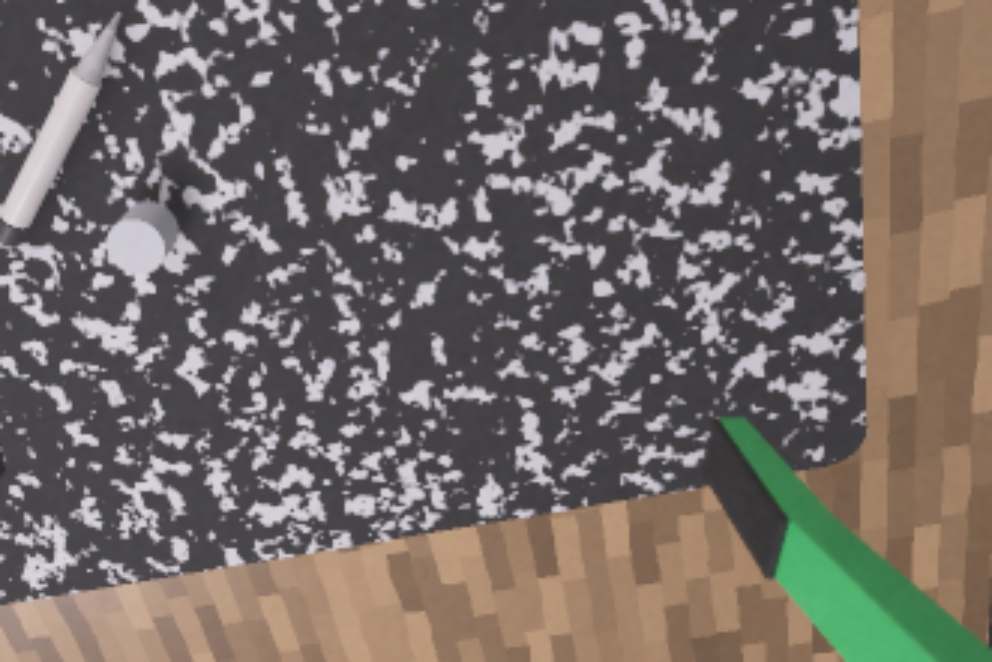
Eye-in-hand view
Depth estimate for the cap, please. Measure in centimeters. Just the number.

29.9

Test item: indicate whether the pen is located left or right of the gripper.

left

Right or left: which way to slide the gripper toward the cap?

left

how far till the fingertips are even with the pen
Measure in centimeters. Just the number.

18.1

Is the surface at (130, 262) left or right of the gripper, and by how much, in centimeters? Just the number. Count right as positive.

-7.8

